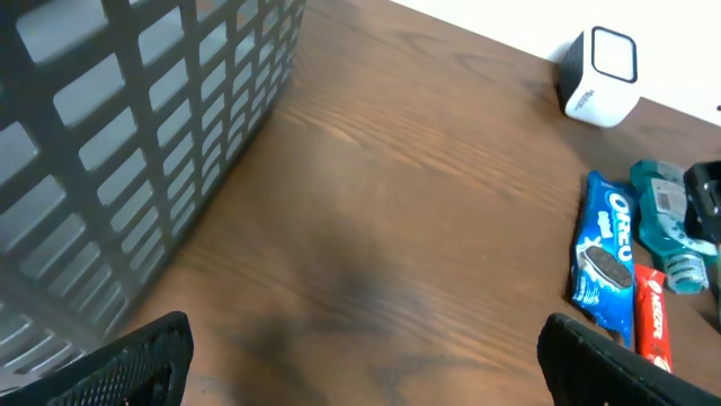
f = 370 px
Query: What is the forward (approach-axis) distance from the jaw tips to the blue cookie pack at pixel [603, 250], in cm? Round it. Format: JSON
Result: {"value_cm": 23}
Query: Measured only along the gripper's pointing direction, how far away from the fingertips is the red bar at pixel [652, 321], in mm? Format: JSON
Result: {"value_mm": 182}
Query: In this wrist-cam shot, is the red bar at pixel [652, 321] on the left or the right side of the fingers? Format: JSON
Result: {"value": "right"}
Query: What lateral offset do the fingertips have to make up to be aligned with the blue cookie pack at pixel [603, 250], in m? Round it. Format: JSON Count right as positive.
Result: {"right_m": 0.24}
